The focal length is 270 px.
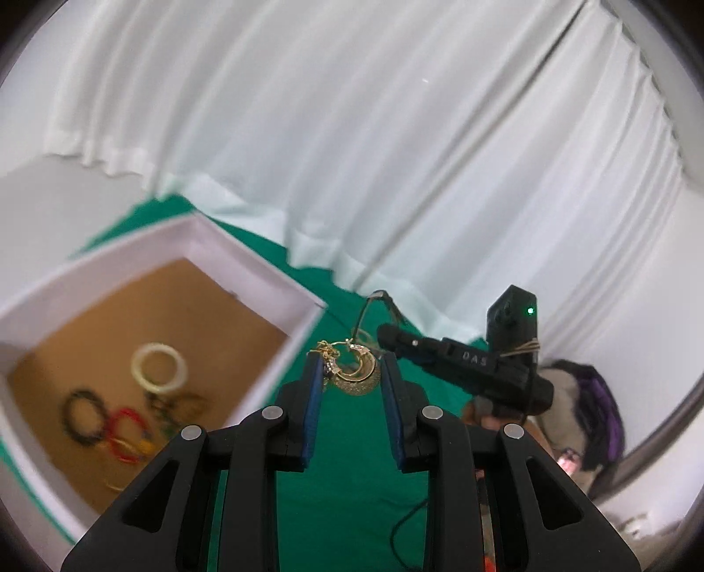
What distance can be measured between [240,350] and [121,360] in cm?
19.9

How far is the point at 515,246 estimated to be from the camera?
67.6 centimetres

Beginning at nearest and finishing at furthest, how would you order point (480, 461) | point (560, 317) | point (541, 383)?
point (480, 461) < point (541, 383) < point (560, 317)

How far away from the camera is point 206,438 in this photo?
0.211 ft

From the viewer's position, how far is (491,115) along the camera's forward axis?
508 millimetres

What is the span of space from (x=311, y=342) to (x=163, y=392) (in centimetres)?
30.8

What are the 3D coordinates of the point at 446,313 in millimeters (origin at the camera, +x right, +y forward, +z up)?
(297, 781, -63)

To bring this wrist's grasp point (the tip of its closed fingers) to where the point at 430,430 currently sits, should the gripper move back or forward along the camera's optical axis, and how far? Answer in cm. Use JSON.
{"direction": "back", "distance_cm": 6.1}

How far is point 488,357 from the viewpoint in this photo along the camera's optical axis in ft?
0.584

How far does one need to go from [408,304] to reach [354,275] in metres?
0.196

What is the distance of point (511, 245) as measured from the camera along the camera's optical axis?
67.3 cm

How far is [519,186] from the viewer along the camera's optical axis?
0.594m

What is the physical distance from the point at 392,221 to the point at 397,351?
0.494 meters

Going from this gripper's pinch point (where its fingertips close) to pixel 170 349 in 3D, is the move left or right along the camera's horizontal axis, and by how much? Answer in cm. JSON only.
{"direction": "left", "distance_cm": 25.6}

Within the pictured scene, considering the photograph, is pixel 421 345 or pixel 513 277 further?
pixel 513 277

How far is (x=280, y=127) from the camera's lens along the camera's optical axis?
54.9 centimetres

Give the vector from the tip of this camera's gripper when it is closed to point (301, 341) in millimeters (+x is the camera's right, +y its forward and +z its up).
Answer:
(-67, 244, -35)

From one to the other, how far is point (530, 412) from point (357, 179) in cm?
60.2

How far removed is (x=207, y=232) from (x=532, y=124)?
0.835 meters

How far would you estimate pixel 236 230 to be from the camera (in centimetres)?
66.5

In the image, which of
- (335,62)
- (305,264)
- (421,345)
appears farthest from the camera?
(305,264)

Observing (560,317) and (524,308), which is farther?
(560,317)

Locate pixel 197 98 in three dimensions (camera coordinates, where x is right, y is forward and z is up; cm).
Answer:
(-36.2, 44.7, 46.5)

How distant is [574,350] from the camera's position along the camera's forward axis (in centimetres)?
98.4

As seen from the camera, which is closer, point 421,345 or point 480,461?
point 480,461

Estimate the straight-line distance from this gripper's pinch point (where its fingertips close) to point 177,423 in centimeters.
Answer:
28.2

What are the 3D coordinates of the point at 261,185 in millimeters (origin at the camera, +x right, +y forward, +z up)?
(-222, 627, 273)
